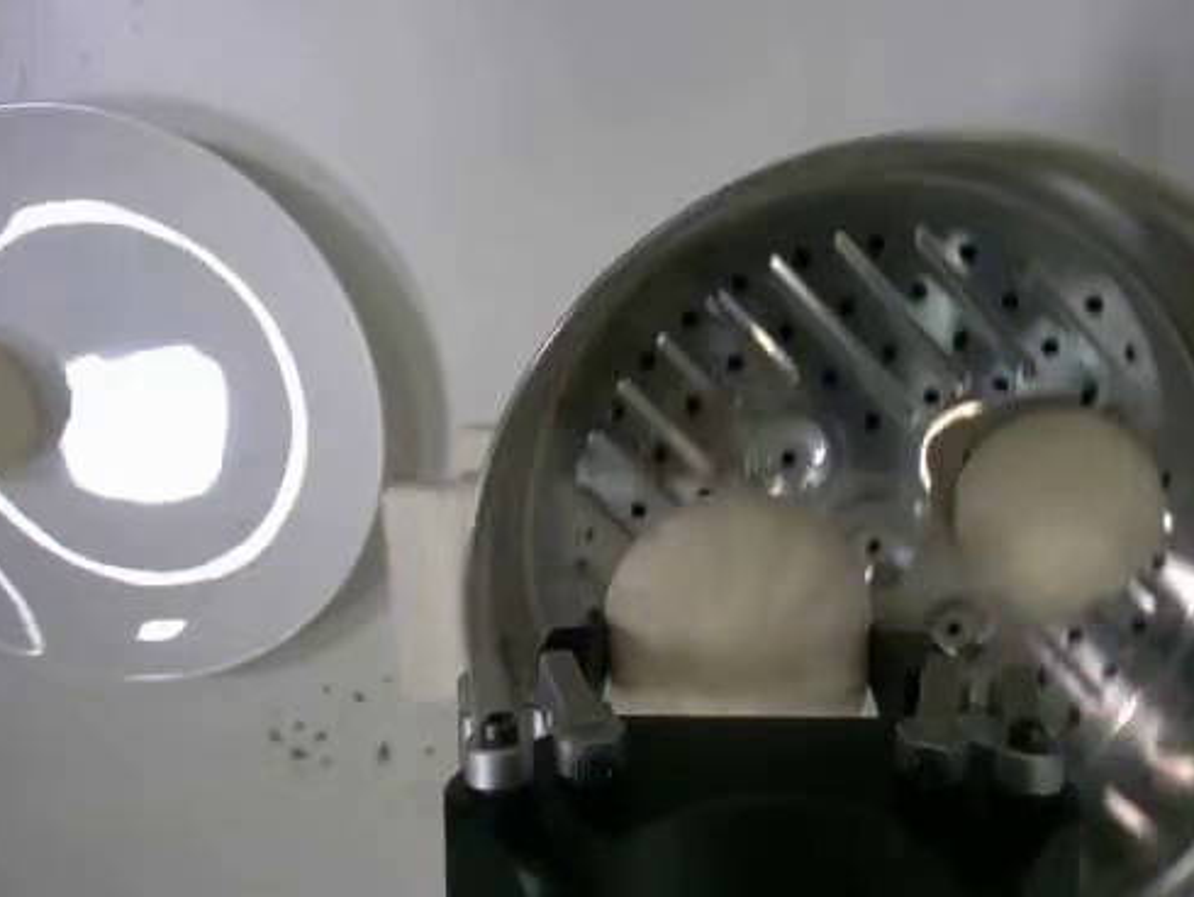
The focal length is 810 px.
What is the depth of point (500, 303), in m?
0.451
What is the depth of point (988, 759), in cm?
15.7
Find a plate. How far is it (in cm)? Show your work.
Position in the image: (135, 559)
Opposite edges: (146, 125), (146, 678)
Apparent size = 678 - 125 = 553 px
Actual size ~ 31.6 cm
Depth = focal length * actual size / apparent size = 810 * 31.6 / 553 = 46.3 cm
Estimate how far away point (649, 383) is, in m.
0.313
